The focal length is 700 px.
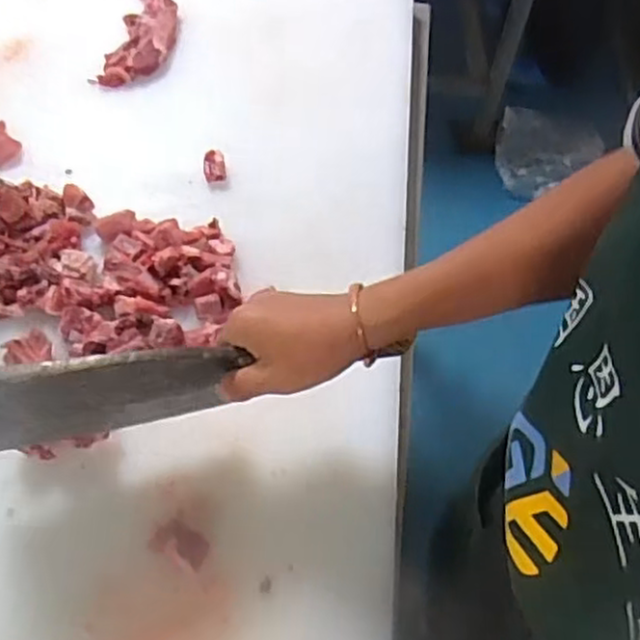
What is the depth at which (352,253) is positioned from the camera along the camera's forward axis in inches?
29.94

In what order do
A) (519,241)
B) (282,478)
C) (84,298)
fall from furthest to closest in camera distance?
(84,298), (282,478), (519,241)

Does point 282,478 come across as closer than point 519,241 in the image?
No

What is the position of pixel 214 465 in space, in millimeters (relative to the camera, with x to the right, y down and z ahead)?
(-92, 124, 604)

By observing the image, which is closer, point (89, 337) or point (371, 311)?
point (371, 311)

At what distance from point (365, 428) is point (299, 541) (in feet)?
0.35

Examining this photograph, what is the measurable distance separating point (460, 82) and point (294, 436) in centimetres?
146.7

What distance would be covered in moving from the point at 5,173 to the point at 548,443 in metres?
0.67

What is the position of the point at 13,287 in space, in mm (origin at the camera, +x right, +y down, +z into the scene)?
(-297, -33, 665)

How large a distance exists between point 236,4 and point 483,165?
1040 millimetres

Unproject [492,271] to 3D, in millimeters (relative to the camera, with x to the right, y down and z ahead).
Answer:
(116, -34, 479)

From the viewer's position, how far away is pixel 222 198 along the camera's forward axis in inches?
30.04

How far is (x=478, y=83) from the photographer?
184.4 centimetres

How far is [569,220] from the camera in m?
0.46

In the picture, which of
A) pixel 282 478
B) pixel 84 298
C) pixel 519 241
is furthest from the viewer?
pixel 84 298

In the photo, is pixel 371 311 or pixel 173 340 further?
pixel 173 340

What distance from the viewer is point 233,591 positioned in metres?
0.56

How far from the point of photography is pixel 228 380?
1.729 ft

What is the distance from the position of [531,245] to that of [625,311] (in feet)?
0.63

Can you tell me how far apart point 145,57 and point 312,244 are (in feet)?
1.06

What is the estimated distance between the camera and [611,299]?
296 millimetres

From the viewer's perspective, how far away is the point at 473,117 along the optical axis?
1.81 m

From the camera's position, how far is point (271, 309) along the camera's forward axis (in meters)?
0.53
